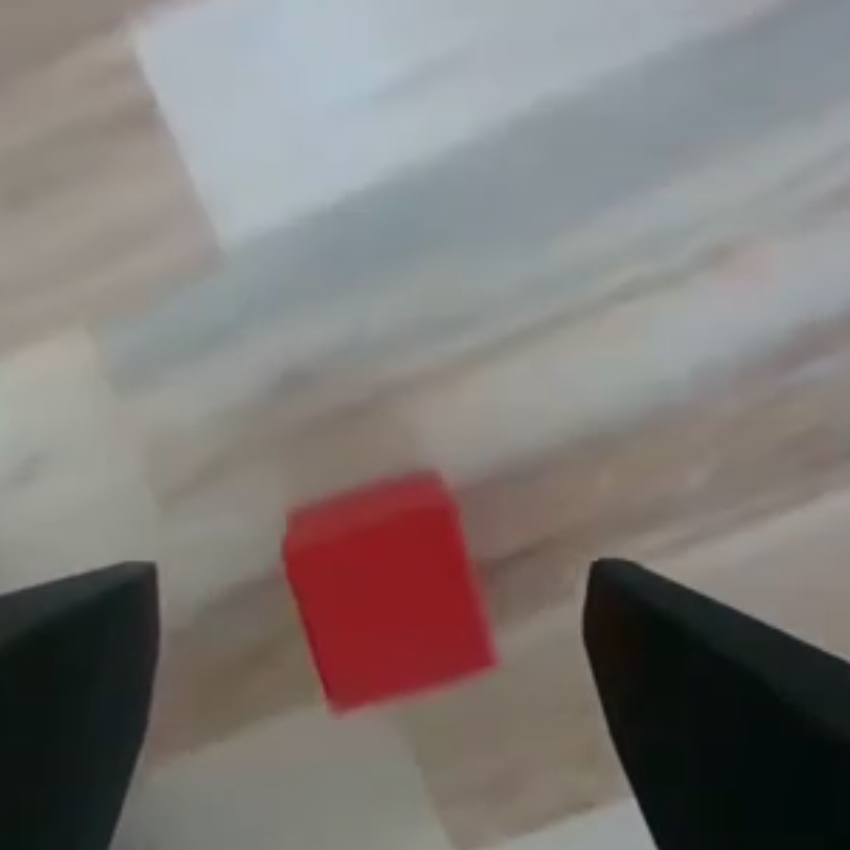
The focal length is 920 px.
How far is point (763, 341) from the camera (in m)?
0.17
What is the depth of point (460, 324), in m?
0.17
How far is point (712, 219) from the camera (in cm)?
16.7
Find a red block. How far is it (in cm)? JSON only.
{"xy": [378, 559], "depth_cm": 15.9}
